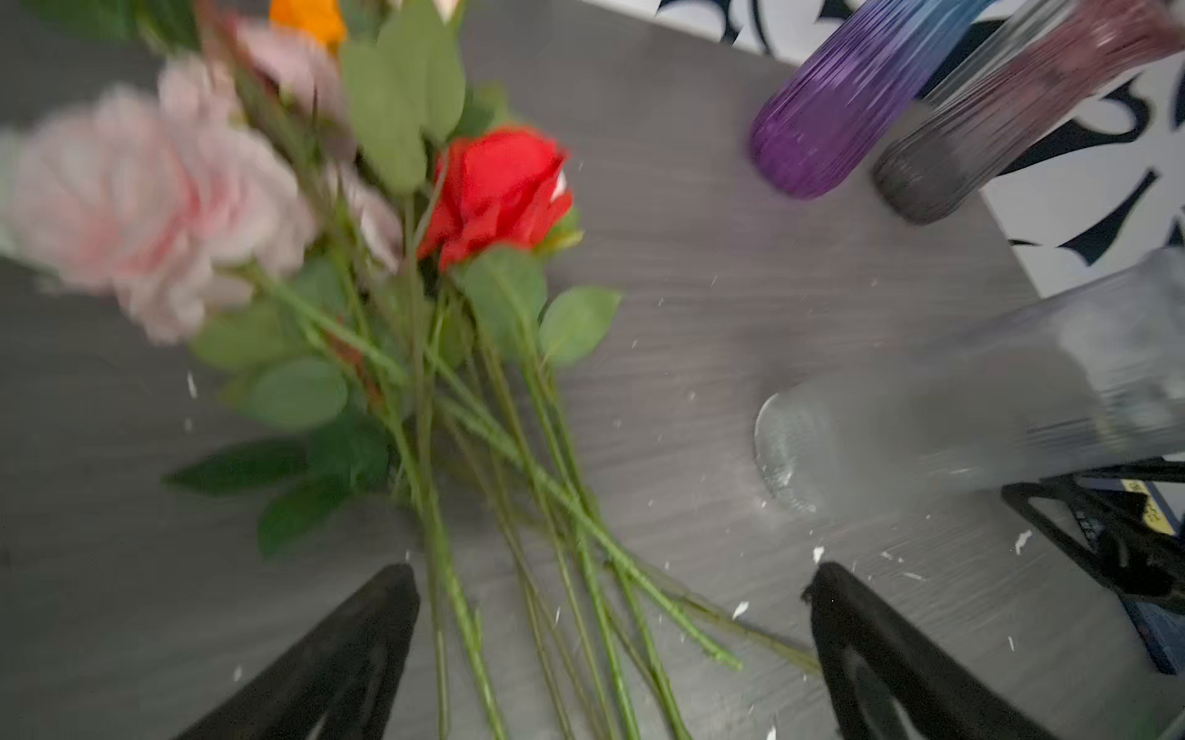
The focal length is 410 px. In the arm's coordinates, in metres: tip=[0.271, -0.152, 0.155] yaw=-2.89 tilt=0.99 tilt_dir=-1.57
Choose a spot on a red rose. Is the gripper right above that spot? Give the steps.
Red rose: at (503, 196)
Spot straight below the gripper: (506, 587)
Gap right in the picture ≈ -0.031 m
Gap up in the picture ≈ 0.149 m
Picture right, in the arm's axes = (cos(yaw), sin(yaw)) = (cos(-2.89), sin(-2.89)) = (-0.969, -0.249)
Picture up, in the arm's axes = (-sin(yaw), cos(yaw)) = (0.249, -0.969)
Move = gap right × picture right + gap up × picture up = -0.031 × (-0.969, -0.249) + 0.149 × (0.249, -0.969) = (0.067, -0.137) m
New position = tip + move = (0.271, -0.152) + (0.067, -0.137) = (0.338, -0.289) m
Distance to move = √(0.067² + (-0.137)²) = 0.153 m
Lined up (within 0.02 m)? 0.153 ≥ 0.02, so no
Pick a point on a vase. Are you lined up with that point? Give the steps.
Vase: at (845, 96)
Spot straight below the gripper: (506, 587)
Gap right in the picture ≈ 0.230 m
Gap up in the picture ≈ 0.339 m
Picture right, in the arm's axes = (cos(yaw), sin(yaw)) = (cos(-2.89), sin(-2.89)) = (-0.969, -0.249)
Picture up, in the arm's axes = (-sin(yaw), cos(yaw)) = (0.249, -0.969)
Move = gap right × picture right + gap up × picture up = 0.230 × (-0.969, -0.249) + 0.339 × (0.249, -0.969) = (-0.138, -0.386) m
New position = tip + move = (0.271, -0.152) + (-0.138, -0.386) = (0.133, -0.538) m
Distance to move = √((-0.138)² + (-0.386)²) = 0.410 m
Lined up (within 0.02 m)? 0.410 ≥ 0.02, so no
